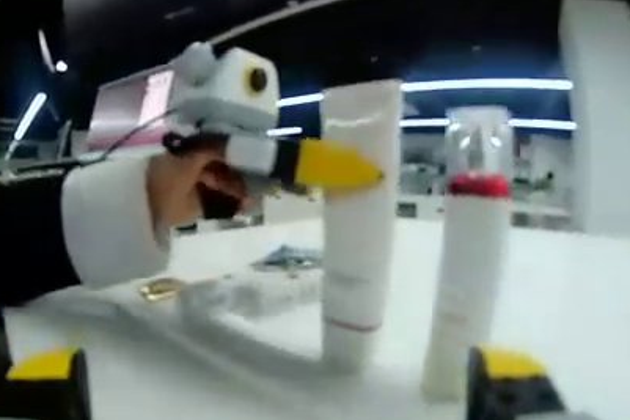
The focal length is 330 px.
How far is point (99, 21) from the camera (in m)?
0.749
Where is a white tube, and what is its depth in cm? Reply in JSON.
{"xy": [360, 114], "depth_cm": 18.3}
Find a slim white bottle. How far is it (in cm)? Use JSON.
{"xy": [478, 137], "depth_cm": 15.2}
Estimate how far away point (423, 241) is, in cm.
67.3
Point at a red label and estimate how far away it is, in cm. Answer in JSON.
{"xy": [478, 184], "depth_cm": 14.8}
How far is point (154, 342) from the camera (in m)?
0.235
